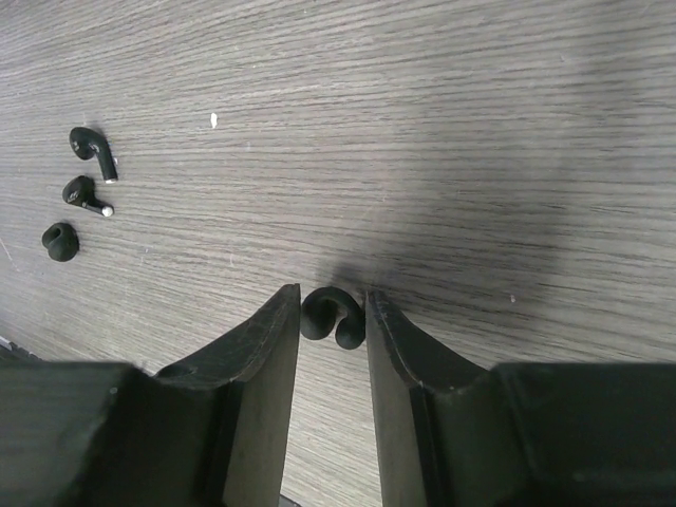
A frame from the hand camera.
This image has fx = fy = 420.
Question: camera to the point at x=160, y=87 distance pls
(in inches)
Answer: 7.2 in

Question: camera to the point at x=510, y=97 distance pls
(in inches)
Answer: 4.3 in

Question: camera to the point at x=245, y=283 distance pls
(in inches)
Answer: 7.3 in

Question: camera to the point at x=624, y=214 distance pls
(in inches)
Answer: 4.1 in

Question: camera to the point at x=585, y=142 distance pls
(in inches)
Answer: 4.1 in

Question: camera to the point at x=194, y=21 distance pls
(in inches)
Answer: 6.4 in

